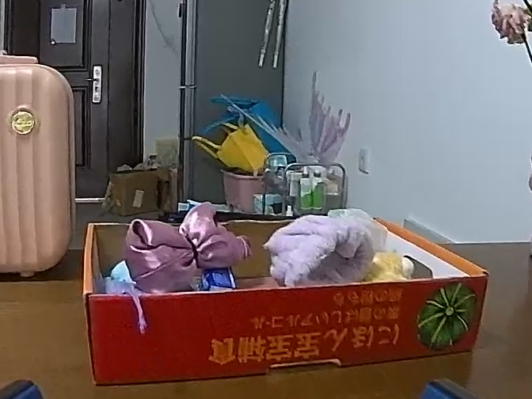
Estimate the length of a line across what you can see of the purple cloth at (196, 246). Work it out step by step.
Actual size ≈ 10.0 cm
Edges: (126, 264), (238, 236)
Size in pixels = √((238 - 126)² + (264 - 236)²) = 115 px
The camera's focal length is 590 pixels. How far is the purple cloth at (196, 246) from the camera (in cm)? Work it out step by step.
Distance from the camera = focal length × actual size / size in pixels = 590 × 10.0 / 115 = 51.3 cm
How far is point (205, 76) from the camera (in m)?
3.162
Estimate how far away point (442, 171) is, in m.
1.559
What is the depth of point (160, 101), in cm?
484.6
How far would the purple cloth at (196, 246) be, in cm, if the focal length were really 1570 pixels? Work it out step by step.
Distance from the camera = focal length × actual size / size in pixels = 1570 × 10.0 / 115 = 136.5 cm
